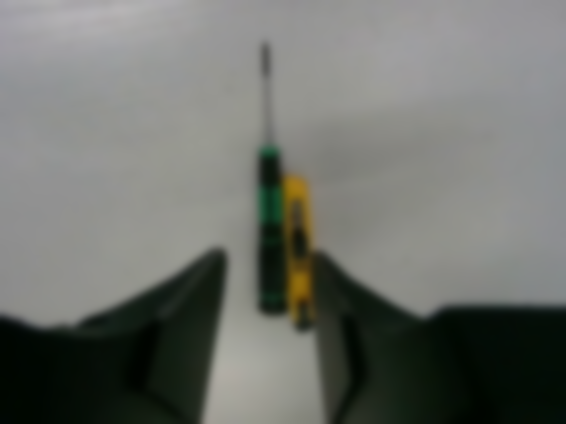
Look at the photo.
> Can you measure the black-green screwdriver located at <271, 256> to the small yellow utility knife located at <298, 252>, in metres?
0.018m
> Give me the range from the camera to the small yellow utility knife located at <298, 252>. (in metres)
0.202m
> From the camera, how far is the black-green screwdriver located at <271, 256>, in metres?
0.193m
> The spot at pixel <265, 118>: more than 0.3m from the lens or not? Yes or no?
no
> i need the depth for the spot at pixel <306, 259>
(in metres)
0.206m
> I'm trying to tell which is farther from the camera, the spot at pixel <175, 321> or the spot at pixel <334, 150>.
the spot at pixel <334, 150>
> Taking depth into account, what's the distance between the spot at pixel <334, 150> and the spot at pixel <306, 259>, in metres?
0.065m
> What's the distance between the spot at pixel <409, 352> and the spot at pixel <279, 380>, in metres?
0.226m
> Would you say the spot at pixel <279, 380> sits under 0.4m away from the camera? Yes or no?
yes
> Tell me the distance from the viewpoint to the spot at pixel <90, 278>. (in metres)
0.200m
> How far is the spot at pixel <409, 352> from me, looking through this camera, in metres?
0.045m
